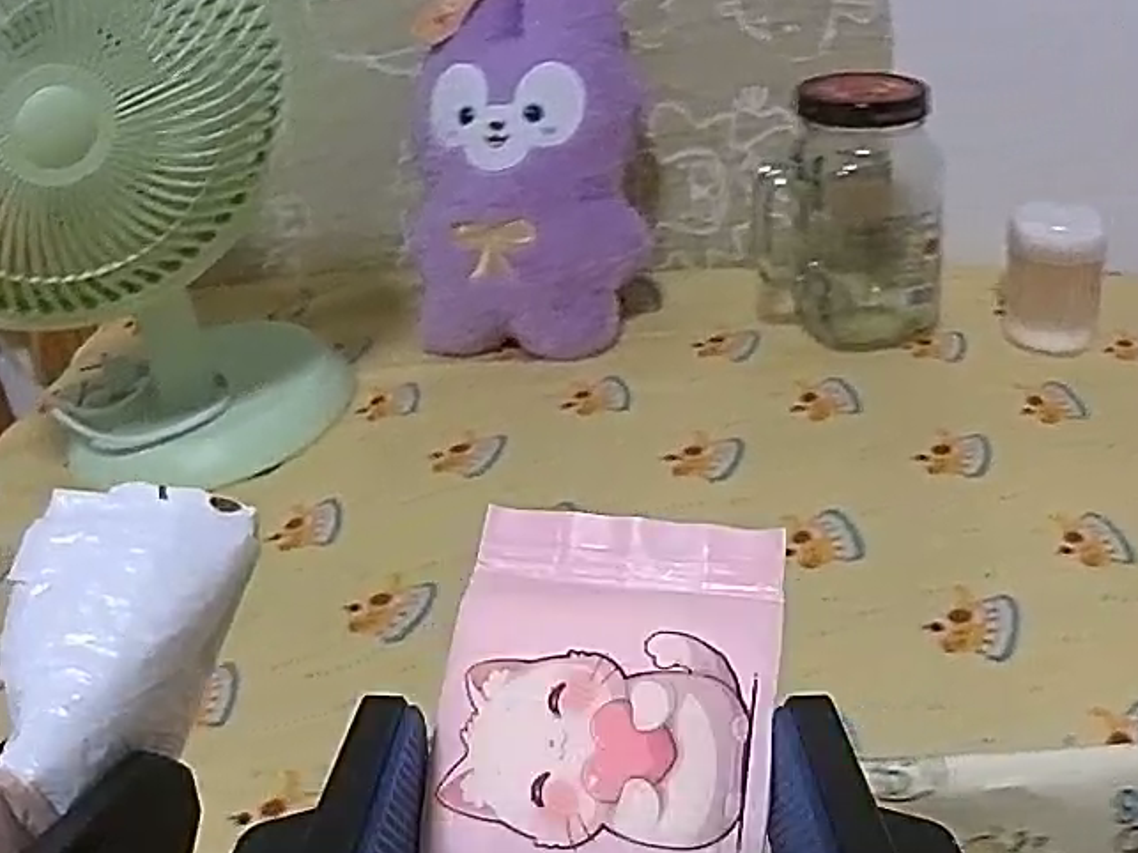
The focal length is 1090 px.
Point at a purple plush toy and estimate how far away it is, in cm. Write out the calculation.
Location: (528, 94)
Edge pixels: (422, 161), (629, 161)
Size in the image = 629 − 422 = 207 px
Real size ≈ 11.6 cm
Distance = focal length × real size / size in the image = 1090 × 11.6 / 207 = 61.1 cm
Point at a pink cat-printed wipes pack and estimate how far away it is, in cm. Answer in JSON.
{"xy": [597, 804], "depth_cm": 11.4}
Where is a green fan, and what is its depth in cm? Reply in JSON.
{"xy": [55, 69], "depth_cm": 38.0}
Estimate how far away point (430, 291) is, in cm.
61.4
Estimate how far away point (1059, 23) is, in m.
0.58
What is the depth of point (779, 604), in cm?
12.8
